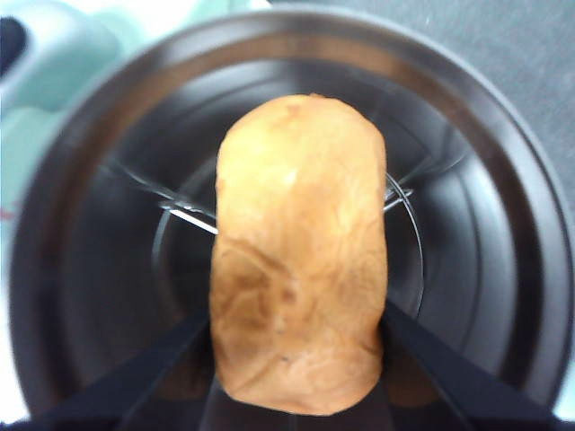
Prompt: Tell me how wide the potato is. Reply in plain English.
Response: Around 1.8 inches, I'd say.

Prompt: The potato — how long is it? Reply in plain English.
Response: Estimated 3.1 inches.

